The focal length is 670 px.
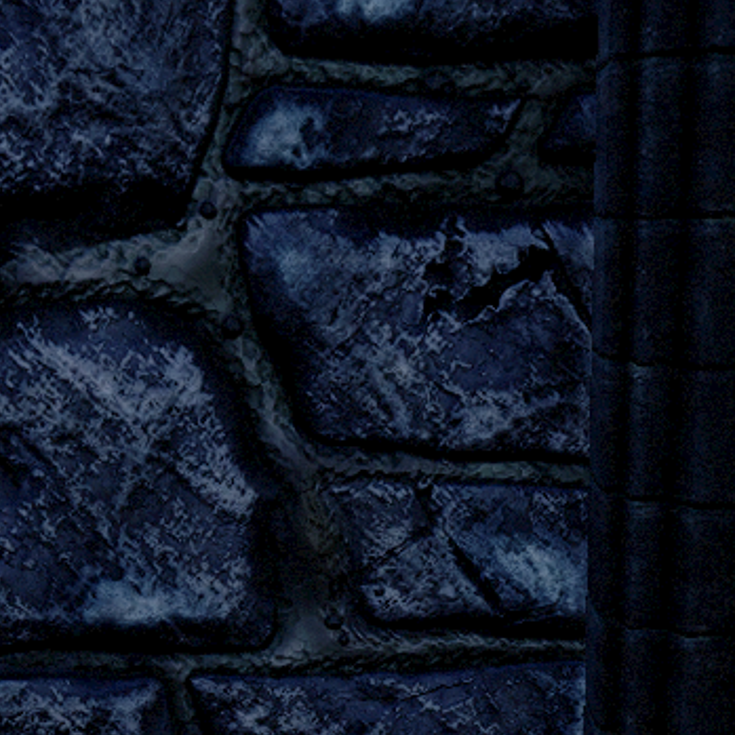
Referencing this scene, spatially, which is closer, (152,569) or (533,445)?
(533,445)

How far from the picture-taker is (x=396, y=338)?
138 centimetres

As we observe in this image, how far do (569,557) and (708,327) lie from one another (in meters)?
0.79

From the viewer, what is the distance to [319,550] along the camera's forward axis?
1.53m

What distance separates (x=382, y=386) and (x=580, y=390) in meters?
0.41

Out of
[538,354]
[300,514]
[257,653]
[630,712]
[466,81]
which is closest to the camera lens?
[630,712]

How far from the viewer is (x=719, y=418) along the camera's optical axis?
87 cm

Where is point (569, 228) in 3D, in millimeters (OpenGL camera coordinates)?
(407, 280, -1288)

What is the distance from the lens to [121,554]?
1.57m

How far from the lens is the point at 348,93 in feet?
4.16

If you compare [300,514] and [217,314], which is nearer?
[217,314]

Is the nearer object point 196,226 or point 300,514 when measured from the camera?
point 196,226

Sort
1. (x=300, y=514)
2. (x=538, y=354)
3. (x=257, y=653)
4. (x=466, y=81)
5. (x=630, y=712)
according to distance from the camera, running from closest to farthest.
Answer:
1. (x=630, y=712)
2. (x=466, y=81)
3. (x=538, y=354)
4. (x=300, y=514)
5. (x=257, y=653)

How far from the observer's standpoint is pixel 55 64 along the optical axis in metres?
1.31

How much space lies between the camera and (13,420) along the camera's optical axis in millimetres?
1515

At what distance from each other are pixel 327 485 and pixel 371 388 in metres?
0.24

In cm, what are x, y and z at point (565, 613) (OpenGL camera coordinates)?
(45, -54, -151)

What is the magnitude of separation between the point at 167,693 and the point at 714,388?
140cm

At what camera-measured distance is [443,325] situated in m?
1.37

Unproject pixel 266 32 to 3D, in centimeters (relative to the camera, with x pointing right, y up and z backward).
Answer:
(-19, 64, -125)

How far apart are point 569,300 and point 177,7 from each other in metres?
0.94

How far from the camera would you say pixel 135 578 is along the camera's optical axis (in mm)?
1586

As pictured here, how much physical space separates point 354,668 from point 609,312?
1.08 meters
